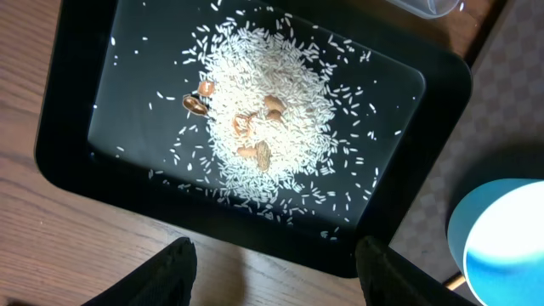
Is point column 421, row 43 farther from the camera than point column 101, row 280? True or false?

false

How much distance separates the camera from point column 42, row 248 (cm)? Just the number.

25.4

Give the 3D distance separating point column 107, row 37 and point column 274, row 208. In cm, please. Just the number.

19.1

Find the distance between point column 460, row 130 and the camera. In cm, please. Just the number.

23.6

